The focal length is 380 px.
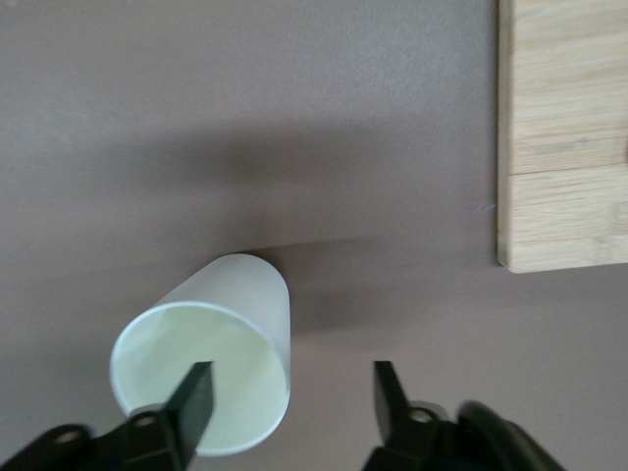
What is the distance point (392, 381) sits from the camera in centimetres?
13.5

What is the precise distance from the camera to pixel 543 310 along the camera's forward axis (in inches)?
8.98

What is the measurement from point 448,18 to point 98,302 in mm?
257

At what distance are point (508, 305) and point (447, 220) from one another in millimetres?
68

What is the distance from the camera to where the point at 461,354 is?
0.786 ft

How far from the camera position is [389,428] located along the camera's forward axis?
4.55 inches

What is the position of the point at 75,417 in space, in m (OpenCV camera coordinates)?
(-0.173, 0.130, 0.270)

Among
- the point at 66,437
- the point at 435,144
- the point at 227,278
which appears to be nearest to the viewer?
the point at 66,437

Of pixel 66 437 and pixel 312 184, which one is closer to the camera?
pixel 66 437

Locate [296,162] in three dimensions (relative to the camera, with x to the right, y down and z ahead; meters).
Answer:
(-0.011, -0.041, 0.207)

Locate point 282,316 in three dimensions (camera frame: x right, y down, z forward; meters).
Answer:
(-0.016, 0.038, 0.181)

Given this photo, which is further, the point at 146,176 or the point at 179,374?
the point at 146,176

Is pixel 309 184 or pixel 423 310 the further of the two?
pixel 423 310

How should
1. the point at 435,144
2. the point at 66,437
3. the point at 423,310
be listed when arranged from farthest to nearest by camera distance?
the point at 423,310 > the point at 435,144 > the point at 66,437

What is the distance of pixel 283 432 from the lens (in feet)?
0.871

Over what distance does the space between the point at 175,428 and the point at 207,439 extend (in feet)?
0.207

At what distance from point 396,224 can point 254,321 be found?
0.104 metres

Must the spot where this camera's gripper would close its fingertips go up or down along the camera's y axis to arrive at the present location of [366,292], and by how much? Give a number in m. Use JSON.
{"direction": "up", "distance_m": 0.026}

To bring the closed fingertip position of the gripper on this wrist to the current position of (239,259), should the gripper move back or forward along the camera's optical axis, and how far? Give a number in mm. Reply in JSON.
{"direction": "forward", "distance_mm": 50}

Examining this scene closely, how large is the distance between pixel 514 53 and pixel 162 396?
0.754 ft

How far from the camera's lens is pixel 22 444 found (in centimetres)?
27.9

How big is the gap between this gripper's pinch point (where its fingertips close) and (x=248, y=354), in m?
0.051

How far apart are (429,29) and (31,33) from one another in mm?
200

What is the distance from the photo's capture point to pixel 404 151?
0.665ft

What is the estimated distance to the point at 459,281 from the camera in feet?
0.736

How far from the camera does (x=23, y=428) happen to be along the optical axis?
0.901 feet

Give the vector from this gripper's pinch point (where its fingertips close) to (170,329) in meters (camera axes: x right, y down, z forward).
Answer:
(-0.063, -0.013, 0.029)
